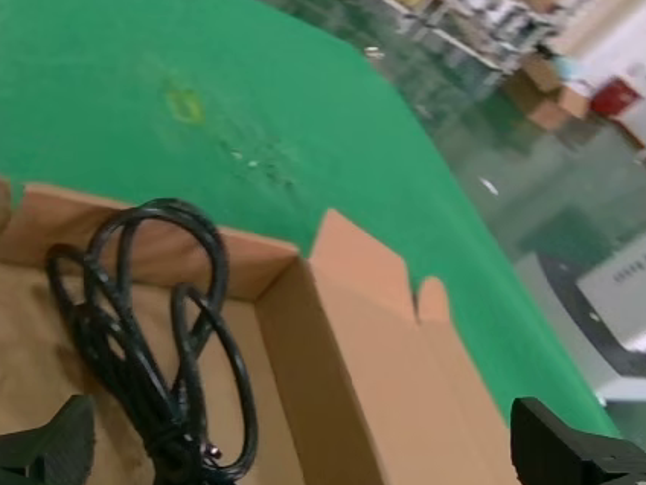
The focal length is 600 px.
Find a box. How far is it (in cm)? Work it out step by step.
Position in the image: (537, 90)
Opposite edges: (520, 71), (568, 119)
Span in pixels = sqrt((568 - 520)**2 + (119 - 71)**2) = 68 px
True span ~ 58.8 cm
Depth = focal length * true span / span in pixels = 600 * 58.8 / 68 = 518.8 cm
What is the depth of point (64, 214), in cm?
29.3
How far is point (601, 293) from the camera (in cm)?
212.9
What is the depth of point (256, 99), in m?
0.608
